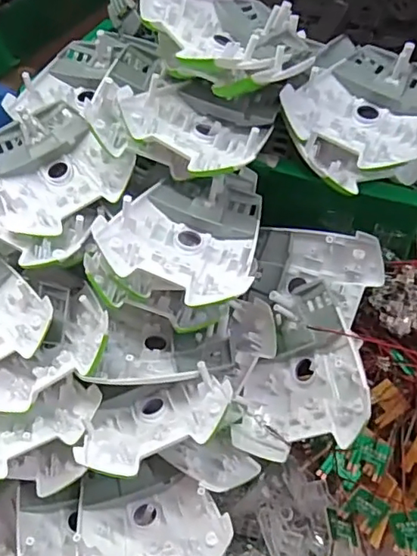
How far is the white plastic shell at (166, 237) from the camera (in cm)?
35.4
